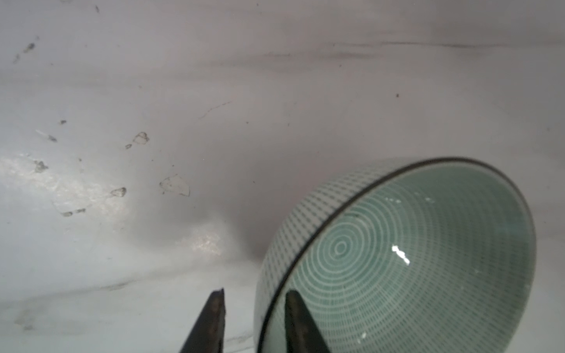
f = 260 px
| the point at (334, 82) distance from lens | 12.7 centimetres |
| straight-line distance the point at (182, 142) to the point at (255, 14) | 5.9 centimetres |
| farther of the point at (321, 81) and the point at (206, 67) | The point at (321, 81) |
